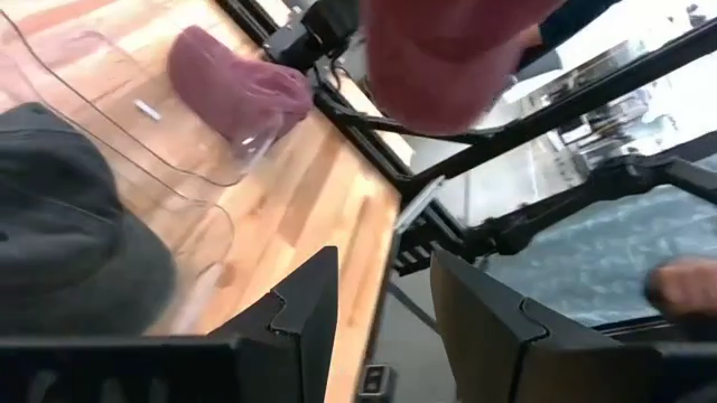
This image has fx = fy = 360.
Approach-axis distance from fingertips to the hat at [87, 263], please. Reply in plain English.
Answer: 159 millimeters more.
Is the target, the hat at [87, 263], left or right of where the fingers are? Reply in plain English.
Answer: My answer: left.
